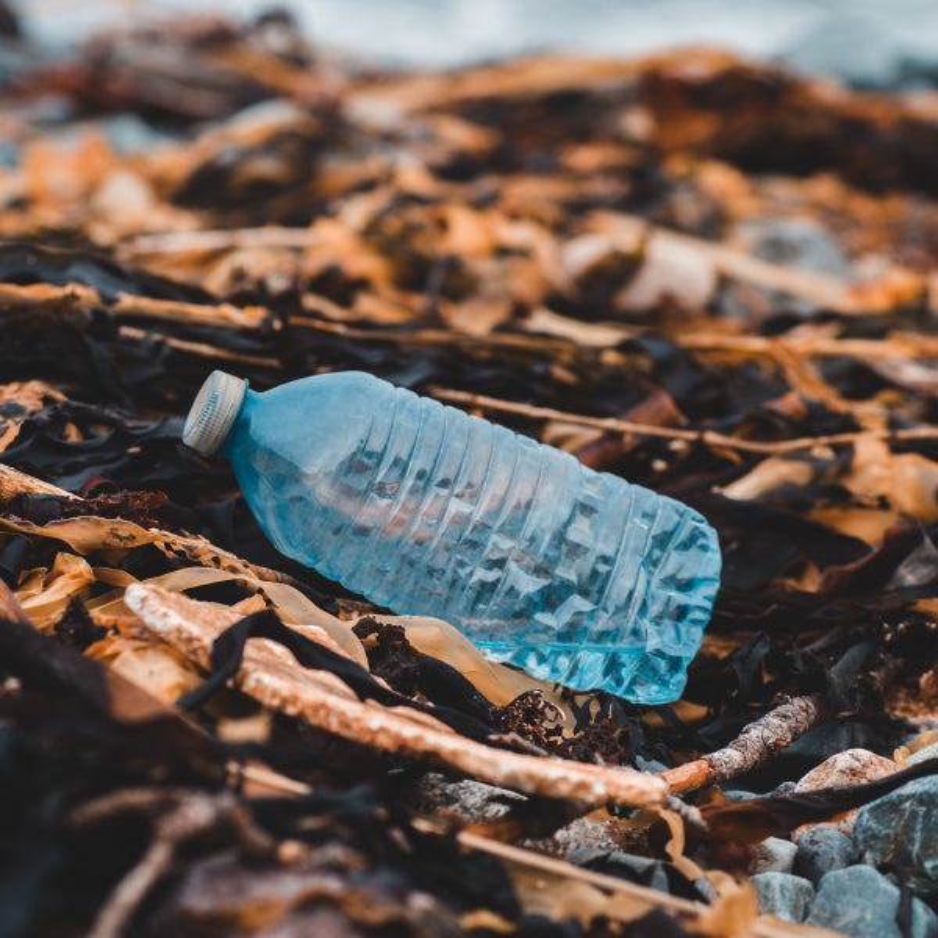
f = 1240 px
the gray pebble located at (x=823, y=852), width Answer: about 1.9 cm
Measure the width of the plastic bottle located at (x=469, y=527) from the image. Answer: about 7.4 cm
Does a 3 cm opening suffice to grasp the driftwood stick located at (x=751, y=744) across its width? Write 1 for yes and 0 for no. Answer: 1
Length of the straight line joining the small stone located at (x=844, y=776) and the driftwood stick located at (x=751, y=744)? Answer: about 3.2 cm
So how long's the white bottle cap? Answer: about 2.8 cm
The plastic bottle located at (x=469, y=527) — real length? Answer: about 20.8 cm
